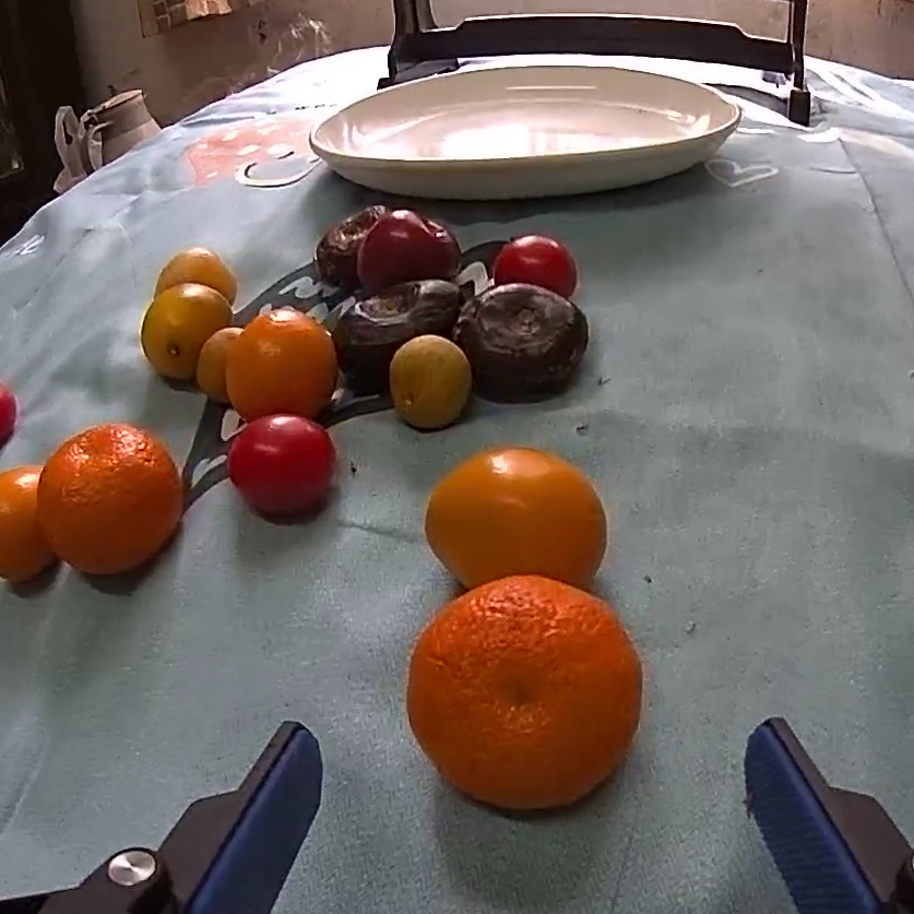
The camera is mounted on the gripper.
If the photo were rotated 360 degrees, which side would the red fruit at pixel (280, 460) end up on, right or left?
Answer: left
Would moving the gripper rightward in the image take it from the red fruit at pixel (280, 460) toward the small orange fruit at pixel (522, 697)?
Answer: yes
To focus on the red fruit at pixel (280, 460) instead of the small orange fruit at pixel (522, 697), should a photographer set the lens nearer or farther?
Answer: farther
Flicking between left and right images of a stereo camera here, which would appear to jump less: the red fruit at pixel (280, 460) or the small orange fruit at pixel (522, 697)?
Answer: the red fruit
